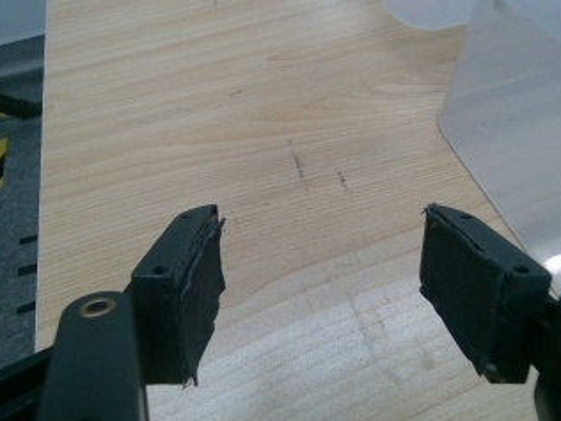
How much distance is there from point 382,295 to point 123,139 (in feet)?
0.648

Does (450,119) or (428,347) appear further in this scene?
(450,119)

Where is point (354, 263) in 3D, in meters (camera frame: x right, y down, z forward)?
(0.041, 0.030, 0.217)

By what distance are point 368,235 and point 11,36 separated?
142.0 centimetres

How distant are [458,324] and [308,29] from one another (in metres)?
0.393

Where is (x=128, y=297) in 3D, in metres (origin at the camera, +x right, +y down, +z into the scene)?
(-0.028, 0.016, 0.070)

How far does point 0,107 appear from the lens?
1047mm

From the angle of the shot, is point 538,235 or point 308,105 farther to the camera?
point 308,105

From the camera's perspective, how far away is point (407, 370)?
18.0cm

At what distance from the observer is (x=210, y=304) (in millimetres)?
90

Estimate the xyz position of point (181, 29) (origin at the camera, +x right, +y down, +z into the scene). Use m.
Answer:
(-0.098, -0.179, 0.380)

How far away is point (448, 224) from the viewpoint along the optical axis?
9.2 centimetres

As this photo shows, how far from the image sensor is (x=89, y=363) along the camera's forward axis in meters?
0.055

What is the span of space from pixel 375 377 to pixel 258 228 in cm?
10.1

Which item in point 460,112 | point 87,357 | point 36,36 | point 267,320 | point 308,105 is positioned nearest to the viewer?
point 87,357

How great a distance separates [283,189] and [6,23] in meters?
1.354

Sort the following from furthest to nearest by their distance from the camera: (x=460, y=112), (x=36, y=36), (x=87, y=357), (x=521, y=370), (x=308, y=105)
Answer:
(x=36, y=36)
(x=308, y=105)
(x=460, y=112)
(x=521, y=370)
(x=87, y=357)

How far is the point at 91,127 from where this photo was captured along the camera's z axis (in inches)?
10.60

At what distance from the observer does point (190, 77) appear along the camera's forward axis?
0.326 m

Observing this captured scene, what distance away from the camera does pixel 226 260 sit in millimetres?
209

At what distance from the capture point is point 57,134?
0.854 feet

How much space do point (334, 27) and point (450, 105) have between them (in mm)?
208
